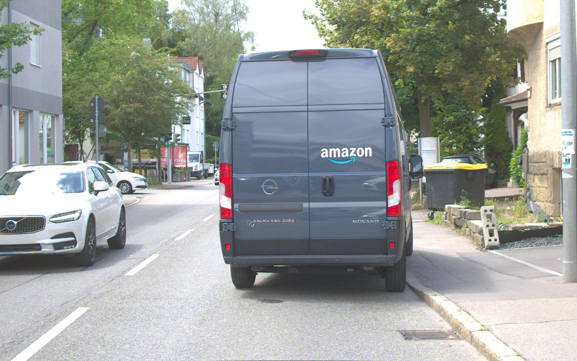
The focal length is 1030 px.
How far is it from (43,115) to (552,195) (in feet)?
58.9

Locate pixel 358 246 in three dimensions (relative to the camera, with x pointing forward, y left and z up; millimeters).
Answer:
(10903, -768, -736)

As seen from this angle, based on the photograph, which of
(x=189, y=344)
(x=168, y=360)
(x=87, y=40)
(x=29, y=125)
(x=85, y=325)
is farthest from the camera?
(x=87, y=40)

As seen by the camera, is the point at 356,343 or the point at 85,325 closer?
the point at 356,343

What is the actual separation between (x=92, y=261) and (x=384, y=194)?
5663 millimetres

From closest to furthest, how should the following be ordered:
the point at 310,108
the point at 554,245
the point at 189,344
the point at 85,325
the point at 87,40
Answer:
the point at 189,344, the point at 85,325, the point at 310,108, the point at 554,245, the point at 87,40

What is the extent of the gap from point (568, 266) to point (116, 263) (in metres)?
6.49

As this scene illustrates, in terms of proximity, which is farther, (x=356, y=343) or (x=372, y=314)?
(x=372, y=314)

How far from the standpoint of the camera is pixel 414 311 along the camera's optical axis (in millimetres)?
10562

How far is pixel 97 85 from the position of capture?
56241 mm

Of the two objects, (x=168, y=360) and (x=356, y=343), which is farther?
(x=356, y=343)

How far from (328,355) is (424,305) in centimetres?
296

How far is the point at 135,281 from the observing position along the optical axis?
1296 cm

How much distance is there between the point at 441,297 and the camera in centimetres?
1084

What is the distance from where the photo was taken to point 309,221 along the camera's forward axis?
35.8ft

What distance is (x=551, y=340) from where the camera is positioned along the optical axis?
26.4 feet

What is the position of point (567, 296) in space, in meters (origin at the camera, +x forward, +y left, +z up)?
(10.33, -2.81, -1.19)

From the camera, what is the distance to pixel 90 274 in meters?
14.1

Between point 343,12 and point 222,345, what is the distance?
2247 cm

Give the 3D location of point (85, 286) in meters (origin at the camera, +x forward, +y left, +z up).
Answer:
(12.66, 2.47, -1.33)

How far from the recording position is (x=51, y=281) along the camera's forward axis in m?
13.4

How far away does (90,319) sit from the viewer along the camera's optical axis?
986 cm

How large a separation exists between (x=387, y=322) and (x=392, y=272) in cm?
110
